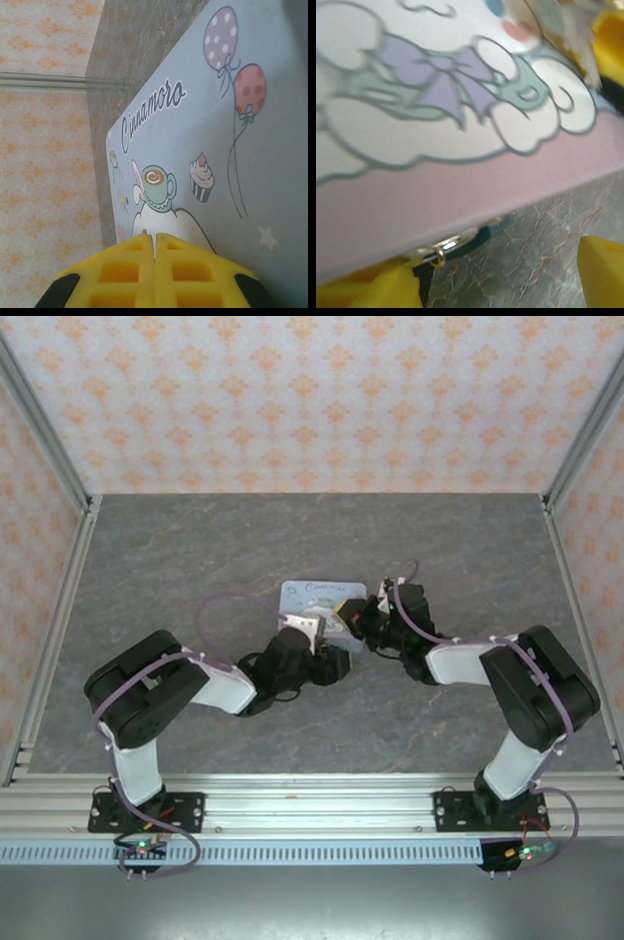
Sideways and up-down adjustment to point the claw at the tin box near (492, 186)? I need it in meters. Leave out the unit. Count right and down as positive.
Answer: (-0.002, -0.046)
